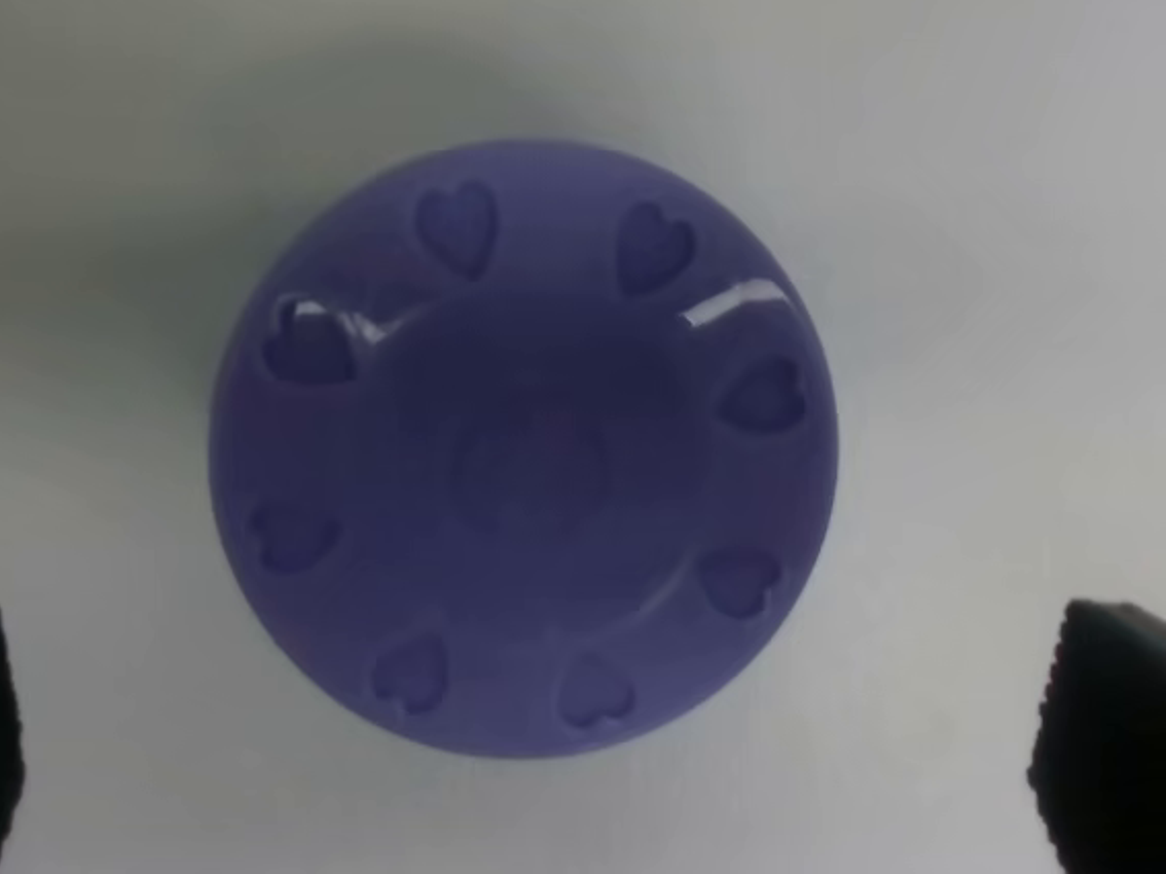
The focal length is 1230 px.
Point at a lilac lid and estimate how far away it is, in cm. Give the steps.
Location: (523, 420)
Edge pixels: (212, 449), (835, 449)
Apparent size = 835 − 212 = 623 px
Physical size ≈ 7.5 cm
Depth = focal length × physical size ÷ apparent size = 1230 × 7.5 ÷ 623 = 14.8 cm
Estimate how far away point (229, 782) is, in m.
0.209
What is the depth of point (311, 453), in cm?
14.7
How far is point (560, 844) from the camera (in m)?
0.213
